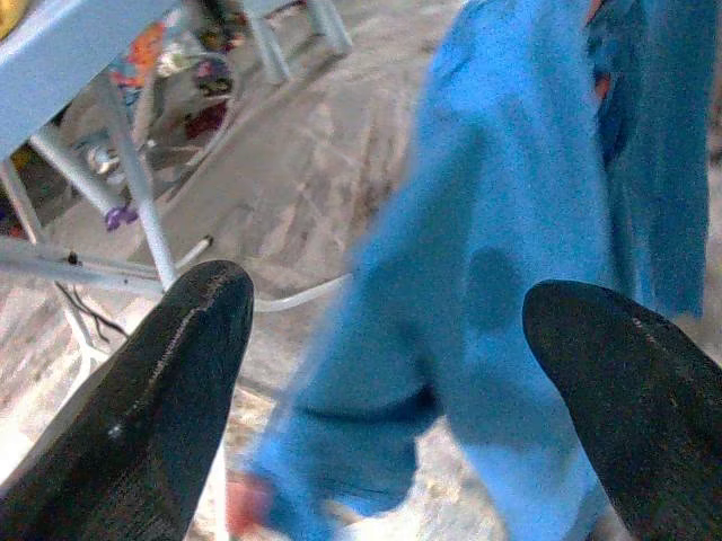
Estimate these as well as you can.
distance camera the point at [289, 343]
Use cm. 97.6 centimetres
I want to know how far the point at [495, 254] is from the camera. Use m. 0.147 metres
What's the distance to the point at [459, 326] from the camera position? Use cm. 14.9 centimetres
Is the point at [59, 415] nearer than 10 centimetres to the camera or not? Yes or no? yes
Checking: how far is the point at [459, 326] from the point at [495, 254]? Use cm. 2.6 centimetres
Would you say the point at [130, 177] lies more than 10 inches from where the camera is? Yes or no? yes
